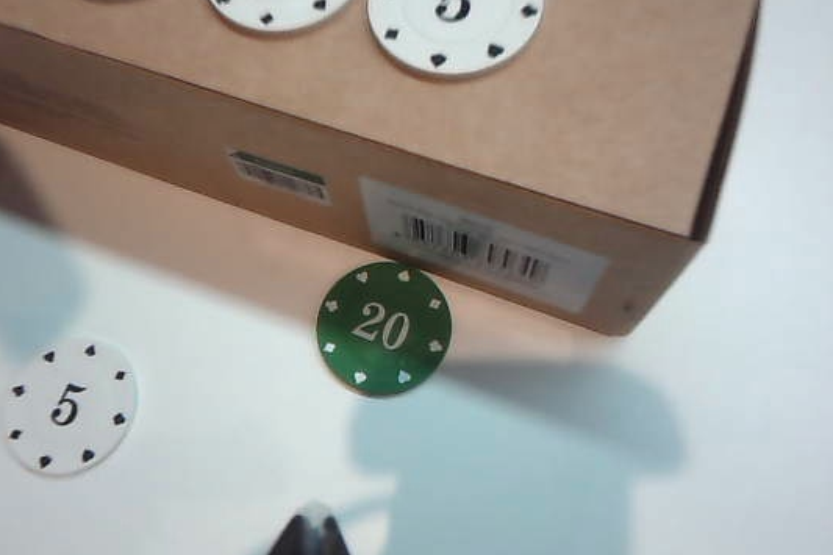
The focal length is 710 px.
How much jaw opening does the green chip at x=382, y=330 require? 3.8 cm wide.
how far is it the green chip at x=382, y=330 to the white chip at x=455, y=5 The distance is about 9.2 cm.
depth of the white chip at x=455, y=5 The camera is 15.6 cm from the white chip at x=455, y=5.
